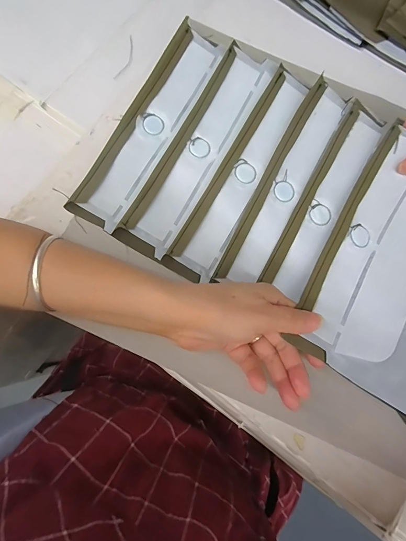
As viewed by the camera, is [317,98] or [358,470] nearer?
[358,470]

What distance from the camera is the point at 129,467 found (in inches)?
9.96

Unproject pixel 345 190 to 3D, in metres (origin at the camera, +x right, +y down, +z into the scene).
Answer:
(0.146, -0.082, 0.320)

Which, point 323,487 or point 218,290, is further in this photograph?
point 323,487

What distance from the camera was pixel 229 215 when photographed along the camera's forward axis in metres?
0.316

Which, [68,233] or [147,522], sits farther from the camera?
[68,233]

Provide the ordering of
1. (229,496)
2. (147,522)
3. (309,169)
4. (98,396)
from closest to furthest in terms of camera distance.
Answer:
(147,522) < (229,496) < (98,396) < (309,169)

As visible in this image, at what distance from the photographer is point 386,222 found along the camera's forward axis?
0.312 m

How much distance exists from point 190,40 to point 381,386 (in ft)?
1.338

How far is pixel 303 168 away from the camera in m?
0.326

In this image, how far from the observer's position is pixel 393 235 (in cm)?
30.9

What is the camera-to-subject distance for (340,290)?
0.969 ft

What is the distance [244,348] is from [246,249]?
96 millimetres

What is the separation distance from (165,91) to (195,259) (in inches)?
7.60

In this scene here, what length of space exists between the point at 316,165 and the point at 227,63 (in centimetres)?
14.8

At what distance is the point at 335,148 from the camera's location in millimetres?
327

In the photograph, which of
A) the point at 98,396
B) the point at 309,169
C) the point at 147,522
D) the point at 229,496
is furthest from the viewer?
the point at 309,169

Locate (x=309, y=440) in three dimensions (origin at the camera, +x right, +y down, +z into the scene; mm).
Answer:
(97, 154, 283)

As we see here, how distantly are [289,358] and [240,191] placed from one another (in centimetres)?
16.9

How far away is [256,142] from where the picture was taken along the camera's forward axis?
330 millimetres

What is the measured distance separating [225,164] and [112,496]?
303 millimetres

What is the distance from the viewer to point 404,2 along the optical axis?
392mm

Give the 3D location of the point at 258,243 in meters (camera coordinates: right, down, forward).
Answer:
(0.056, -0.027, 0.311)
